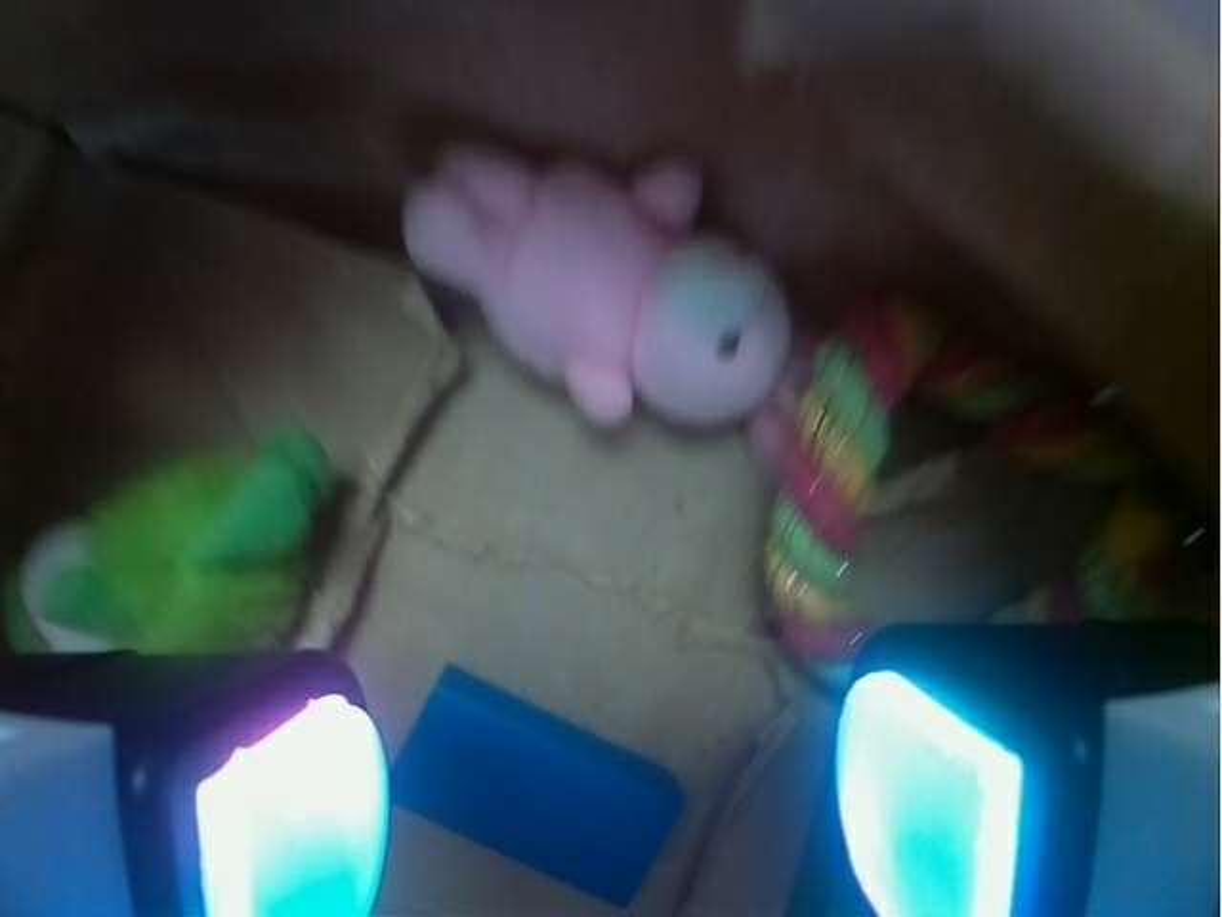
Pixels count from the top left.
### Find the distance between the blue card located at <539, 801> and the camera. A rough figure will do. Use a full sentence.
The blue card located at <539, 801> appears at a camera distance of 14cm.

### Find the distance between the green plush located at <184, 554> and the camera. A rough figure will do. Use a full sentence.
The green plush located at <184, 554> appears at a camera distance of 11cm.

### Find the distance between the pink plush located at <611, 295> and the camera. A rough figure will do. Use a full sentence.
The pink plush located at <611, 295> appears at a camera distance of 12cm.

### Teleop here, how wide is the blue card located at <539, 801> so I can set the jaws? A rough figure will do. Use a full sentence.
The blue card located at <539, 801> measures 3cm across.

